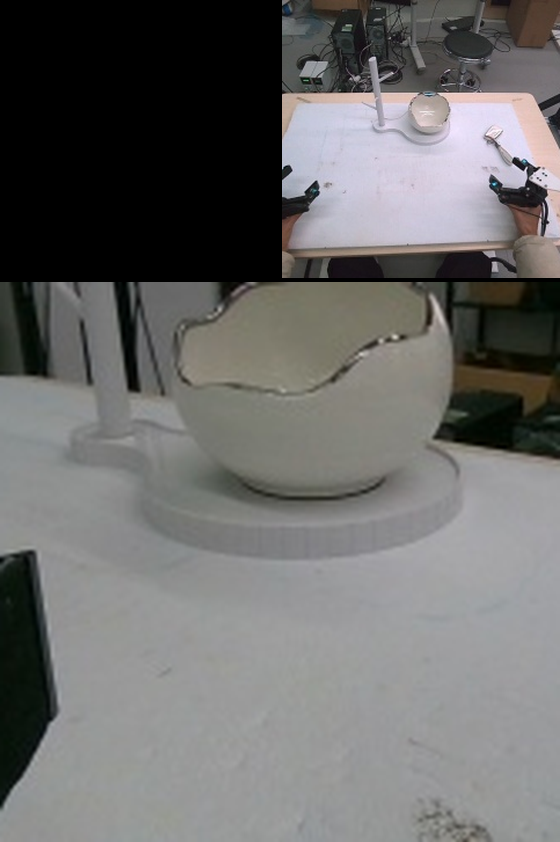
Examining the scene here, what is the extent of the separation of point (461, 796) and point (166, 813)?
0.074m

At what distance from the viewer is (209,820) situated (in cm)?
18.0

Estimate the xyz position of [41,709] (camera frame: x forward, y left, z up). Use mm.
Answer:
(96, 30, -19)

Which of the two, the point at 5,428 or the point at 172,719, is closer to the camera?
the point at 172,719

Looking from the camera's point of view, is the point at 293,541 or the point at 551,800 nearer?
the point at 551,800

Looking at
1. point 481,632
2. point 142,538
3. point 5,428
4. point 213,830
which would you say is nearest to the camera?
point 213,830

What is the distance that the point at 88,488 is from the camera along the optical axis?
41.1cm

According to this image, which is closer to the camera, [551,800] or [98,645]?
[551,800]

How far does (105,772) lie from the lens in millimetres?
197

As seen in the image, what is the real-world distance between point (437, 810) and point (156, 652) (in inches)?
4.45

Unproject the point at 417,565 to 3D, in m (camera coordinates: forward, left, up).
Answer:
(0.305, -0.058, -0.001)

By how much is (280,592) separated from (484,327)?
10.280 ft

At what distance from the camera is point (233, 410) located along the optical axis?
310 millimetres

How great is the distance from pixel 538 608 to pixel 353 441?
0.341 feet

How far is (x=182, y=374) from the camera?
0.326 metres

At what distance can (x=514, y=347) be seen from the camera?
3060 mm

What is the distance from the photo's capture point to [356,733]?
8.15 inches

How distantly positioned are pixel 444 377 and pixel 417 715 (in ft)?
0.572

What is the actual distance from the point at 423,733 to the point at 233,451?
168 millimetres

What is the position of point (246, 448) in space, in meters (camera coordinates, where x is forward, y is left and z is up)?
(0.320, 0.014, 0.050)

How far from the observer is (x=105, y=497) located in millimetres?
394

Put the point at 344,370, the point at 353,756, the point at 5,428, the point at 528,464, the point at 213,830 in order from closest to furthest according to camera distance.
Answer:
the point at 213,830 < the point at 353,756 < the point at 344,370 < the point at 528,464 < the point at 5,428

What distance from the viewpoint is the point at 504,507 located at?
0.359 metres
